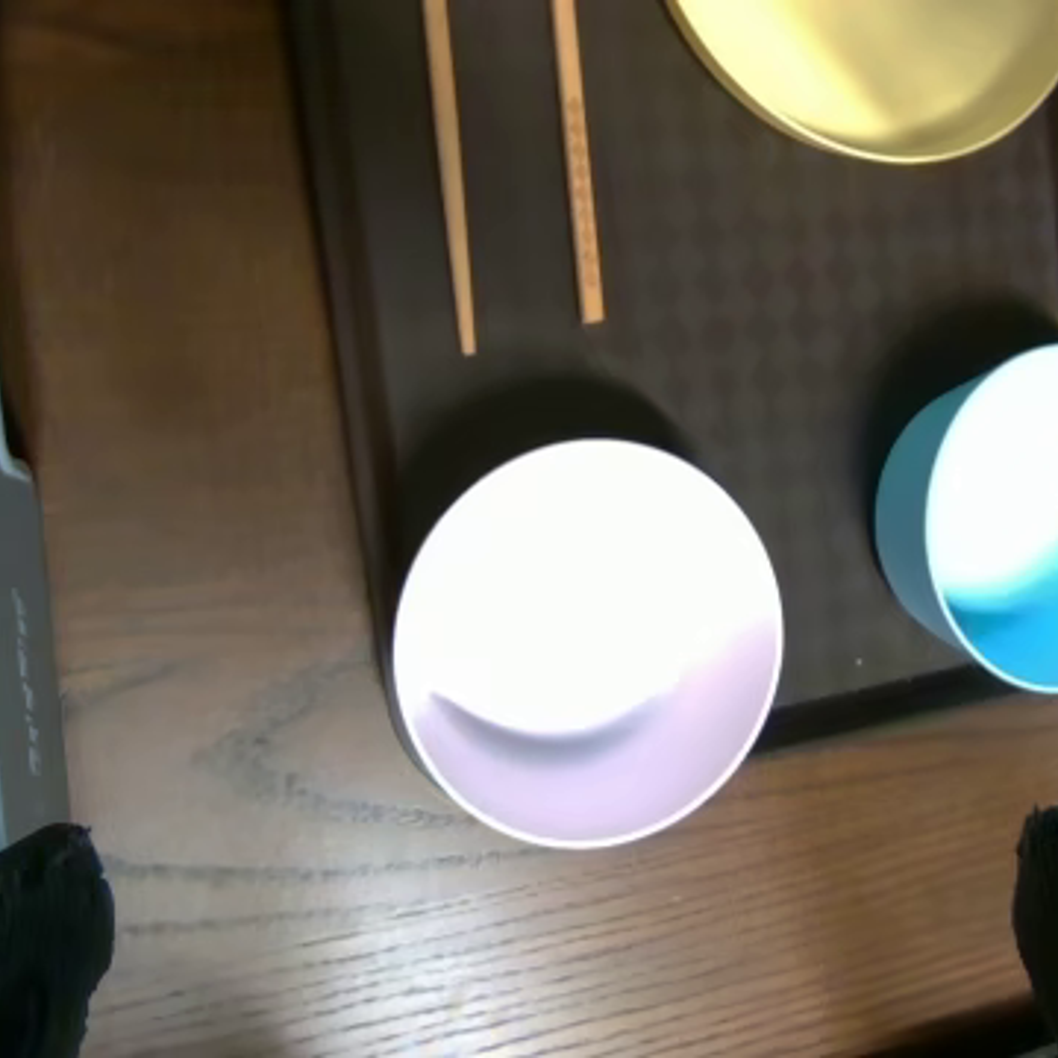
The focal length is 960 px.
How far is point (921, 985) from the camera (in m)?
0.375
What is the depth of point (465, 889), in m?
0.323
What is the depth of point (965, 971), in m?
0.380
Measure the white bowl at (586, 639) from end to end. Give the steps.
True size ≈ 12.0 cm
Edges: (443, 789), (731, 500)
Size in the image = sqrt((731 - 443)^2 + (789 - 500)^2) = 408 px
